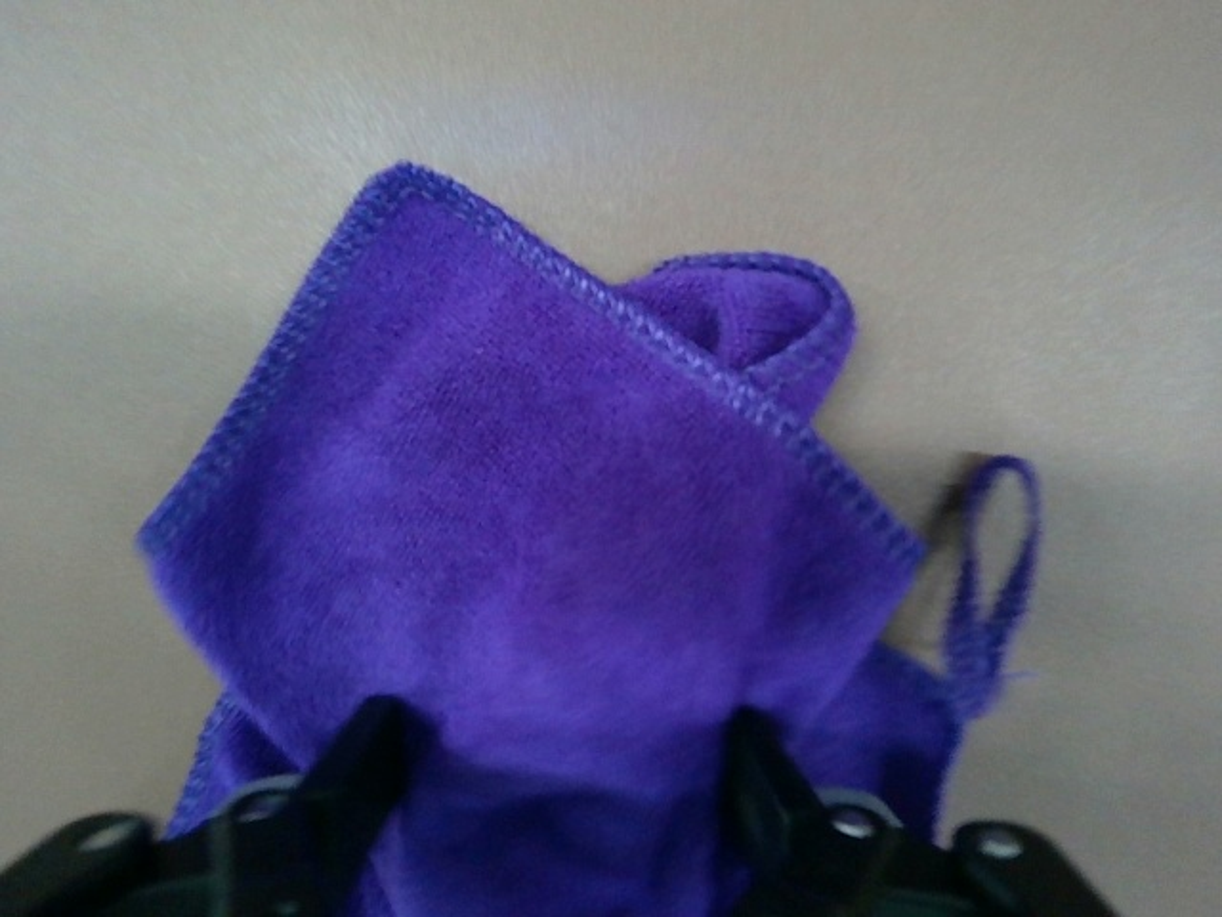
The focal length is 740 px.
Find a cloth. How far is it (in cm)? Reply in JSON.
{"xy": [554, 516], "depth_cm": 12.7}
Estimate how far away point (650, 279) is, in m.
0.131
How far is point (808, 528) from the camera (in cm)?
12.3
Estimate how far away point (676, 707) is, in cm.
12.7
